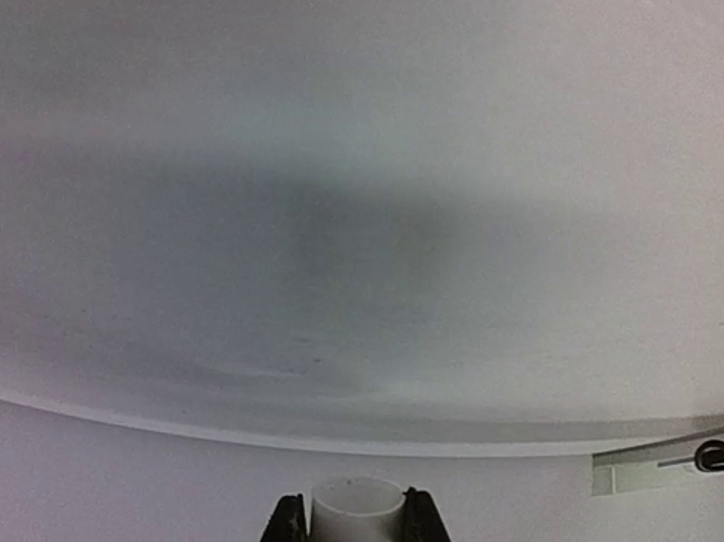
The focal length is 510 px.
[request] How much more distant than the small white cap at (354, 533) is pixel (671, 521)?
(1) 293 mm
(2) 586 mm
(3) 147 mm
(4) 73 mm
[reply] 1
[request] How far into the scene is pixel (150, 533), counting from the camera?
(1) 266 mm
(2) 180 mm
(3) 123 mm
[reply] 1
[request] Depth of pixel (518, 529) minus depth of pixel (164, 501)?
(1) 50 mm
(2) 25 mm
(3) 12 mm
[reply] 1
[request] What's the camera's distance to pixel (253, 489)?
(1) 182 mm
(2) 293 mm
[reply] 2
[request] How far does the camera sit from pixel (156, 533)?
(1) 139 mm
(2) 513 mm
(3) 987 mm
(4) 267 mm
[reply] 4
